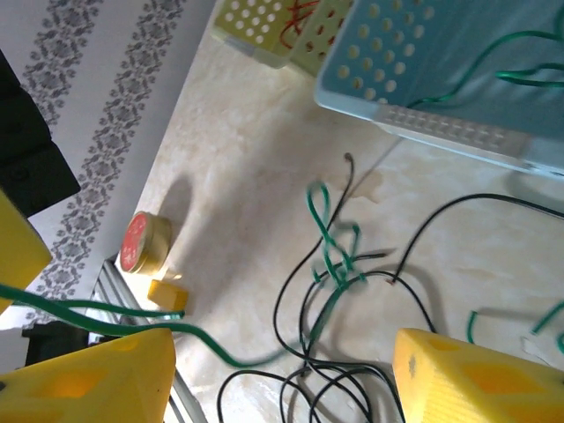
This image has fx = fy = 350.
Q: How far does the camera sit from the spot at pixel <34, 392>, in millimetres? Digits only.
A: 61
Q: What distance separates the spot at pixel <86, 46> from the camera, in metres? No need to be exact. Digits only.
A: 0.63
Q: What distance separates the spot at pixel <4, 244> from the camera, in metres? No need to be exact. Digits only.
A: 0.08
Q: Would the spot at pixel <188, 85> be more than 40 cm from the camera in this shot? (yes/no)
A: yes
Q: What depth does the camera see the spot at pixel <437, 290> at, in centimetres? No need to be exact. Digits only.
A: 22
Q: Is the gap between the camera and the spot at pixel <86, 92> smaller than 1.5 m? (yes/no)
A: yes
